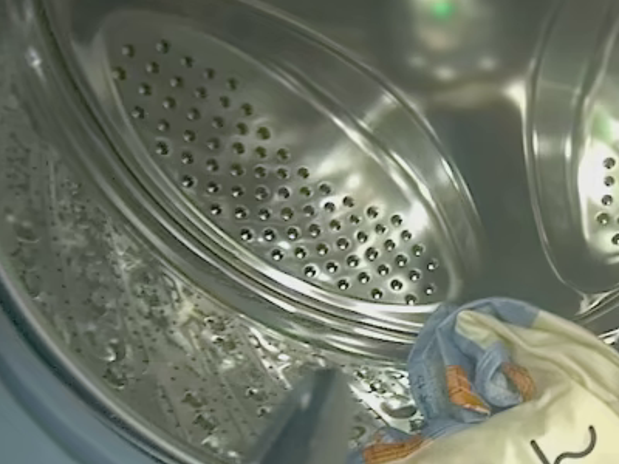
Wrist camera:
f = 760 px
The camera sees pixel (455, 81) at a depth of 47cm.
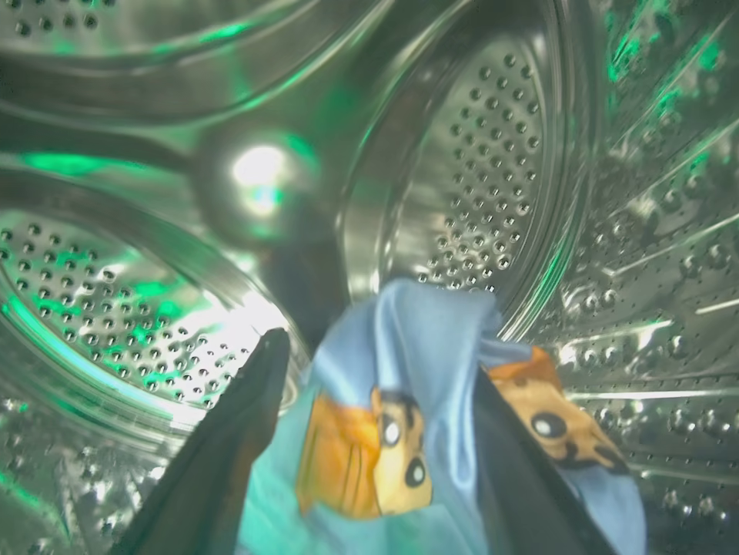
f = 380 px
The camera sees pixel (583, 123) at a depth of 27cm.
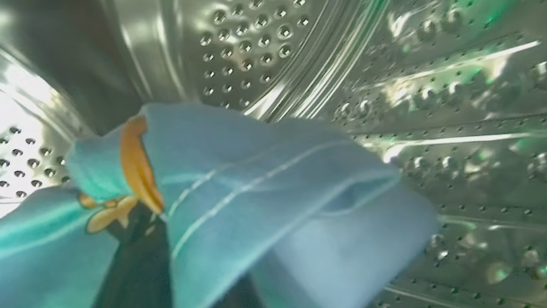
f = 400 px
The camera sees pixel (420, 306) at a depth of 23cm.
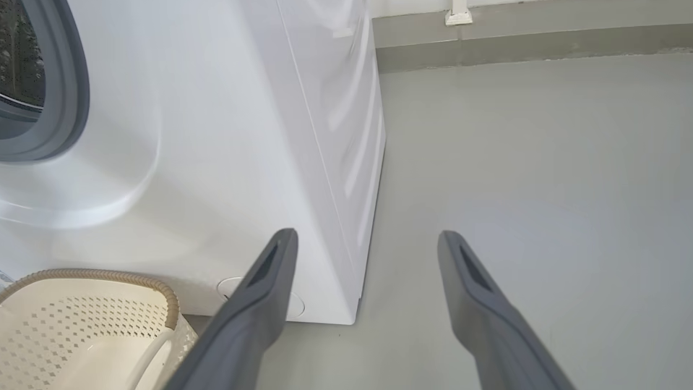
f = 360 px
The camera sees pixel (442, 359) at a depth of 42cm.
